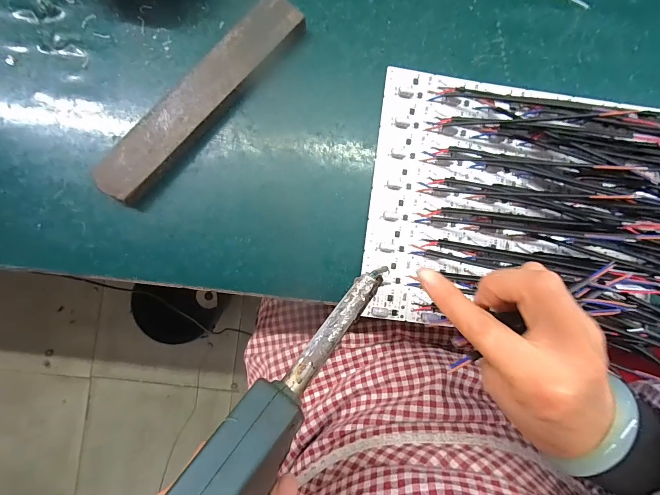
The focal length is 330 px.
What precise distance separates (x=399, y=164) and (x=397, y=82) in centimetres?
6.9

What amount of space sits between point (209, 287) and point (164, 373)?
86.2cm

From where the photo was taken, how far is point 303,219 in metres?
0.267

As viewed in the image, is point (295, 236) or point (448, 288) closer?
point (448, 288)

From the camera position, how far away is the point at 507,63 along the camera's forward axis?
283 mm

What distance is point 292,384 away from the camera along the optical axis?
0.167 meters

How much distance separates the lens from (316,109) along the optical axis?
0.885ft

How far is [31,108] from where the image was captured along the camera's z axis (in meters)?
0.255

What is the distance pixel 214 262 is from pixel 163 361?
0.969 meters

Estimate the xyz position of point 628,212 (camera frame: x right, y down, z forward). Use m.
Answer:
(0.248, -0.029, 0.278)

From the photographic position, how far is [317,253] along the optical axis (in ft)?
0.874

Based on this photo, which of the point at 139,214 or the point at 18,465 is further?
the point at 18,465

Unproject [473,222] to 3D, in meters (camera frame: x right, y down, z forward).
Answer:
(0.117, -0.020, 0.270)

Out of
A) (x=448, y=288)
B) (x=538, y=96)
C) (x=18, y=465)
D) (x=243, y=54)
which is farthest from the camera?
(x=18, y=465)

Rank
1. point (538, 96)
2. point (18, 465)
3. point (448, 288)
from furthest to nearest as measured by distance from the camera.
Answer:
point (18, 465), point (538, 96), point (448, 288)

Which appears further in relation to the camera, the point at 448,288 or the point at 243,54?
the point at 243,54

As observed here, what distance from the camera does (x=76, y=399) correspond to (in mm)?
941

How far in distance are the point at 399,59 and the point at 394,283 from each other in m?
0.185

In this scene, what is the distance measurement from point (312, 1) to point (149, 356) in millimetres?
1080

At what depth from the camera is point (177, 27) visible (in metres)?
0.267

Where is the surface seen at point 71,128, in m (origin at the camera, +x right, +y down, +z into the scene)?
(-0.202, -0.093, 0.257)

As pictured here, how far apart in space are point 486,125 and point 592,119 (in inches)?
3.55

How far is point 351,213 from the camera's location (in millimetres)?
266
